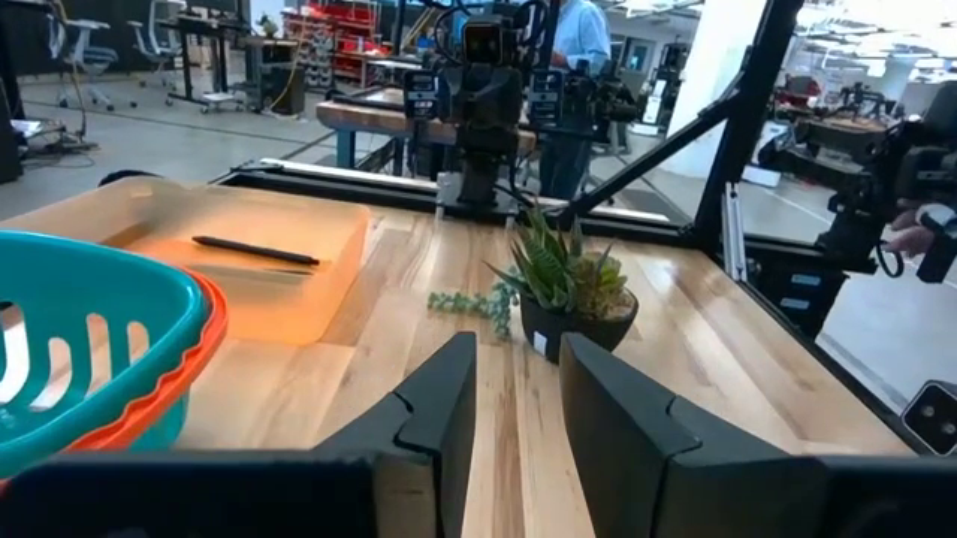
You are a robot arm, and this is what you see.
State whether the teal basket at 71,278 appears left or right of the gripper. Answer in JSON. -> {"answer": "left"}
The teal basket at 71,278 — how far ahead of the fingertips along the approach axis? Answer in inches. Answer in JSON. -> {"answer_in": 6.8}
